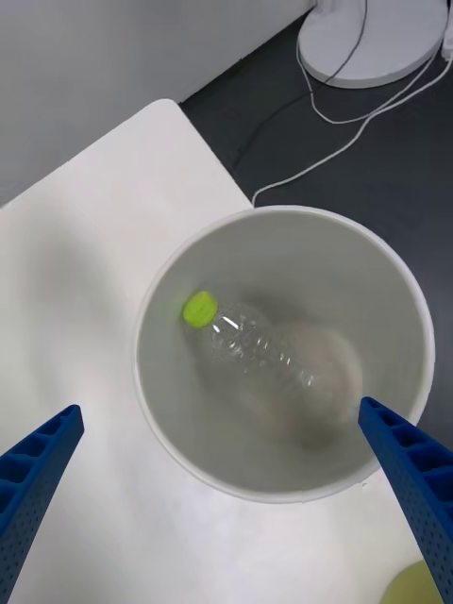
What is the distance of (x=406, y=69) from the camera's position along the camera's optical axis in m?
1.410

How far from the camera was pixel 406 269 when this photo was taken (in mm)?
248

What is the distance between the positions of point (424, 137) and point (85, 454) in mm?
1465

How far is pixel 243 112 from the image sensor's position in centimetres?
161.2

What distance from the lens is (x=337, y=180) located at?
1357mm

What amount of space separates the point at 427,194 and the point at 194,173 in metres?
0.973

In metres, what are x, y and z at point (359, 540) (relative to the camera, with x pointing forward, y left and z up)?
(0.394, -0.146, -0.253)

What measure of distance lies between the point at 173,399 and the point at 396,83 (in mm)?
1646

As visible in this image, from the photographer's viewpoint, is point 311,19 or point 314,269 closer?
point 314,269

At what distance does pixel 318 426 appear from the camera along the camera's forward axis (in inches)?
16.65

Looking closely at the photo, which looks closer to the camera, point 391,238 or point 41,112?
point 391,238

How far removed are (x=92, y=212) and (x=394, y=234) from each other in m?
0.983

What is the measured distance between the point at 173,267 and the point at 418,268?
1.088 metres

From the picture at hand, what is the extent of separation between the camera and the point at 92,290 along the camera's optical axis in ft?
1.980

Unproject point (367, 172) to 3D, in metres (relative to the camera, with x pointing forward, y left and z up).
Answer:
(1.334, -0.524, 0.481)

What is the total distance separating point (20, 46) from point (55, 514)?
1.464 metres

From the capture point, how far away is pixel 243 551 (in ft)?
1.385

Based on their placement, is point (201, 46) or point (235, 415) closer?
point (235, 415)

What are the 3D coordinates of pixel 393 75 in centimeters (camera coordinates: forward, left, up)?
(141.7, -65.8, 88.9)

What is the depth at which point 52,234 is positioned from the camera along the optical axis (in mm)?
669

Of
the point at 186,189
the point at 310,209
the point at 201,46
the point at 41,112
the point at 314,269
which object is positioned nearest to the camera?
the point at 310,209

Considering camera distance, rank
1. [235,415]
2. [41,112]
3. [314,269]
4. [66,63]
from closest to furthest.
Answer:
[314,269] → [235,415] → [66,63] → [41,112]

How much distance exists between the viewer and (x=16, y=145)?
150.3 cm
